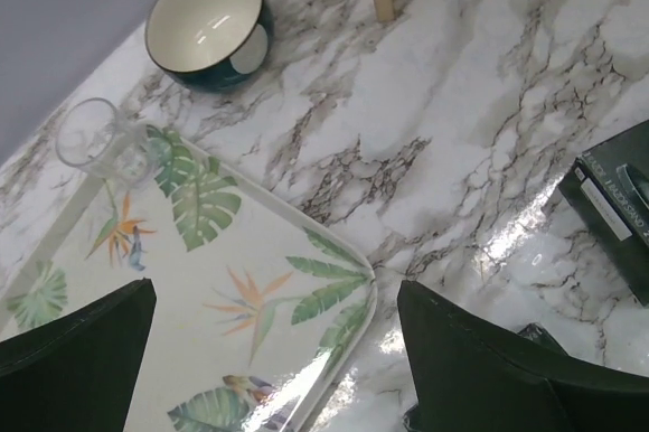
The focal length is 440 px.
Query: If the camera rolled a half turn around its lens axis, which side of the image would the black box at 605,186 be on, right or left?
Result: left
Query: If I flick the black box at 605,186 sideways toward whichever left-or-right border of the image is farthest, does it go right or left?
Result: left
